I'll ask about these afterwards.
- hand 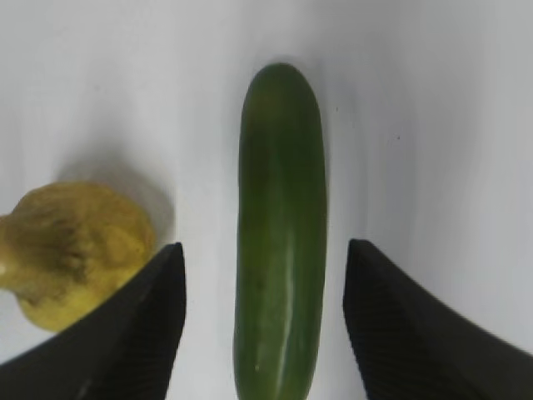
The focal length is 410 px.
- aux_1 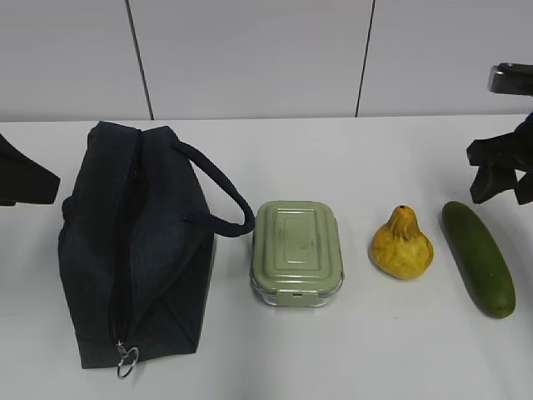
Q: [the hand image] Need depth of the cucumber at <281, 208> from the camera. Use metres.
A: around 0.181 metres
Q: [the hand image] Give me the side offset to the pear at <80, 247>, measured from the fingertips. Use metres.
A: left 0.076 metres
